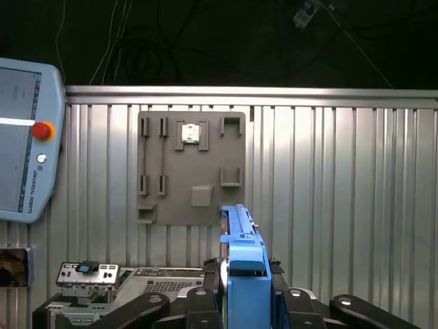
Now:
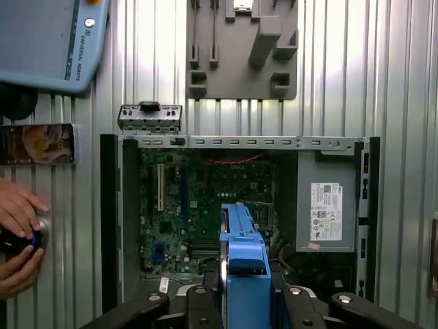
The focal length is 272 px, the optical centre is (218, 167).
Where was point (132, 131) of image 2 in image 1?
[71, 289]
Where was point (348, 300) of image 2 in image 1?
on the gripper
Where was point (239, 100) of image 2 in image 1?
[188, 226]
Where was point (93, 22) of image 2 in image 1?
[45, 158]
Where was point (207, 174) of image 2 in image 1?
hidden
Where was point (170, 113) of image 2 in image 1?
[107, 275]
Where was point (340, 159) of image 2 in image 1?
out of view
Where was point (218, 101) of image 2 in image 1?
[169, 227]
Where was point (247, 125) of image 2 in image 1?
[197, 251]
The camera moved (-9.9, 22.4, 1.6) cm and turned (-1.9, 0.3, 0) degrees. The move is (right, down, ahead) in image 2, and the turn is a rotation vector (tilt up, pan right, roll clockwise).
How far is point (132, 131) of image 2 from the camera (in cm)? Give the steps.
Same point in image 1: (71, 289)
Lens distortion: small
Corrected for the turn = (71, 289) rotated by (1.9, -0.3, 0) degrees = (71, 279)
Disparity in y = 279 − 131 = 148 px
Pixels from centre = 279 − 167 = 112 px
Depth = (focal length × move down − pixels from centre × move ahead) / disparity = (272 × 22.4 − 112 × 1.6) / 148 = (6092.8 − 179.2) / 148 = 5913.6 / 148 = 40.0 cm
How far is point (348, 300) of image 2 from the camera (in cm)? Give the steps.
Same point in image 1: it moves with the camera, so can't triangulate
Depth ≈ 10.5 cm
